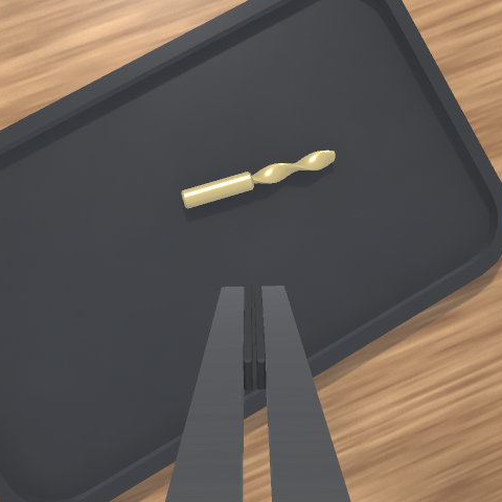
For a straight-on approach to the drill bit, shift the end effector 0.001 m left and 0.007 m up.
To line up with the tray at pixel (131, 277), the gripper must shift left.
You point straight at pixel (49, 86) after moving 0.097 m left and 0.049 m up.
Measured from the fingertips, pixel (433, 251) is 0.158 m away.
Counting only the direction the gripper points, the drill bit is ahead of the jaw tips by 0.118 m.
